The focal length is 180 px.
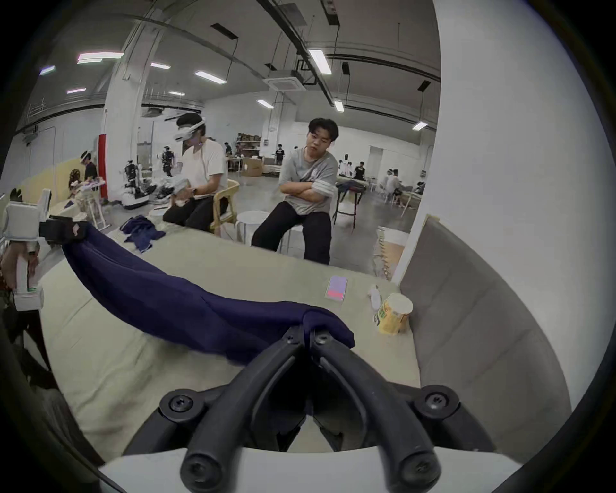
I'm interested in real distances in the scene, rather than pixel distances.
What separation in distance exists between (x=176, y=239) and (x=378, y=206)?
18.008 feet

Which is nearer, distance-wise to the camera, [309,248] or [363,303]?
[363,303]

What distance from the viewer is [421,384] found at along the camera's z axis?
0.377 m

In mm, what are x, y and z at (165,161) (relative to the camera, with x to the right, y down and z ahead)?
(-3157, -1892, 2940)

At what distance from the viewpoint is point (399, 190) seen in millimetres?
5773

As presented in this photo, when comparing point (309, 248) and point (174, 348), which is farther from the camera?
point (309, 248)

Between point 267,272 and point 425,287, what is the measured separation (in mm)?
654

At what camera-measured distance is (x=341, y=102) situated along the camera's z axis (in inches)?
220.50

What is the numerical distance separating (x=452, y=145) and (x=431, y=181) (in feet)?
0.977

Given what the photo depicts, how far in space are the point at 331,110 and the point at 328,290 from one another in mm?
8245

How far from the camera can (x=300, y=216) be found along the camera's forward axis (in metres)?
1.366

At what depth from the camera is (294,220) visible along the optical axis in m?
1.358

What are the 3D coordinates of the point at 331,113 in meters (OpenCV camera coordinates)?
(0.982, -5.688, 6.385)

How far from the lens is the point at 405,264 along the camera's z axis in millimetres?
1125

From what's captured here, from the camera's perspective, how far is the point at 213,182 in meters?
1.196

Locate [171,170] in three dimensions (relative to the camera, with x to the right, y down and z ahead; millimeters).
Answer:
(-3104, -1732, 3161)

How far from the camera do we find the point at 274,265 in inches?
33.71

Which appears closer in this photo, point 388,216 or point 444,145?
point 444,145

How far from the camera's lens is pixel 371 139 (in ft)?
20.957

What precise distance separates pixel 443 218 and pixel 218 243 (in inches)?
46.64

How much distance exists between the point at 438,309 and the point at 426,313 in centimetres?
7.2

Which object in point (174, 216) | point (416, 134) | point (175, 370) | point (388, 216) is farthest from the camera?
point (416, 134)

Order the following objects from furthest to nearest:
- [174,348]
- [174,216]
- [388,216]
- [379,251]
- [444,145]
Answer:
[388,216], [379,251], [174,216], [444,145], [174,348]
